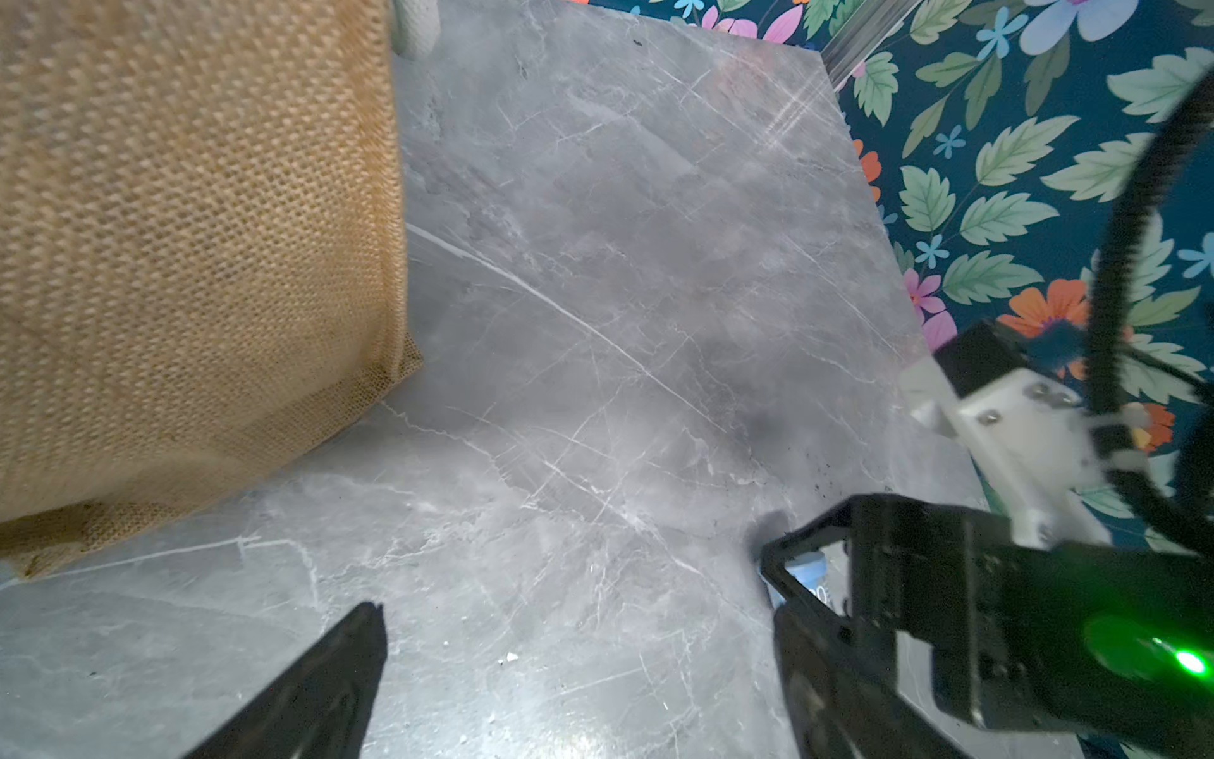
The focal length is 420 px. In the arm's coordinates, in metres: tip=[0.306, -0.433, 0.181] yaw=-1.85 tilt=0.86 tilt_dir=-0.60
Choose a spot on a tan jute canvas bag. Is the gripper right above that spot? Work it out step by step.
Tan jute canvas bag: pixel (204, 333)
Spot straight below the gripper: (488, 571)
Error right in the picture: about -0.096 m
Error up in the picture: about 0.063 m
Picture right, in the arm's axes = (cos(yaw), sin(yaw)) = (cos(-1.85), sin(-1.85)) = (-0.276, -0.961)
Picture up, in the arm's axes = (-sin(yaw), cos(yaw)) = (0.961, -0.276)
Move = error right * picture right + error up * picture up = -0.096 * (-0.276, -0.961) + 0.063 * (0.961, -0.276) = (0.087, 0.075) m
Target = tip + move = (0.306, -0.433) + (0.087, 0.075) = (0.393, -0.358) m
Distance to move = sqrt(0.087^2 + 0.075^2) = 0.115 m
Lined up (within 0.02 m)? 0.115 >= 0.02, so no
